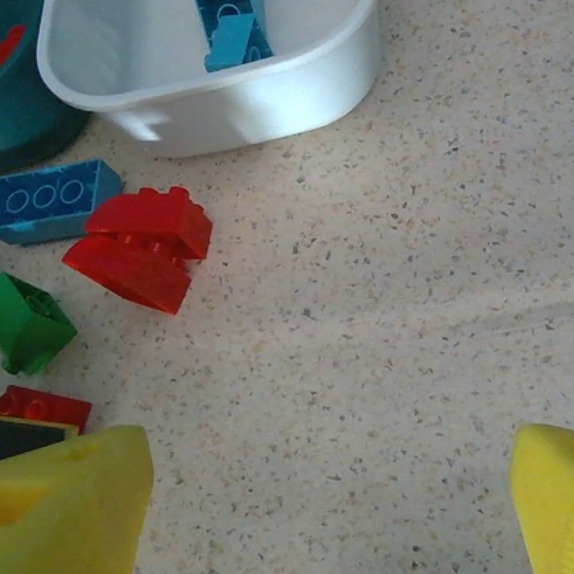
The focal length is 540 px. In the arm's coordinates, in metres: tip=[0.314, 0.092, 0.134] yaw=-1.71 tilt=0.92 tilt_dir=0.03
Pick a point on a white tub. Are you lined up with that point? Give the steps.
White tub: at (292, 91)
Going straight down, the gripper lands at: (402, 481)
Gap right in the picture ≈ -0.031 m
Gap up in the picture ≈ 0.153 m
Picture right, in the arm's axes = (cos(yaw), sin(yaw)) = (cos(-1.71), sin(-1.71)) = (-0.139, -0.990)
Picture up, in the arm's axes = (-sin(yaw), cos(yaw)) = (0.990, -0.139)
Move = gap right × picture right + gap up × picture up = -0.031 × (-0.139, -0.990) + 0.153 × (0.990, -0.139) = (0.156, 0.009) m
New position = tip + move = (0.314, 0.092) + (0.156, 0.009) = (0.470, 0.101) m
Distance to move = √(0.156² + 0.009²) = 0.156 m
Lined up (within 0.02 m)? 0.156 ≥ 0.02, so no
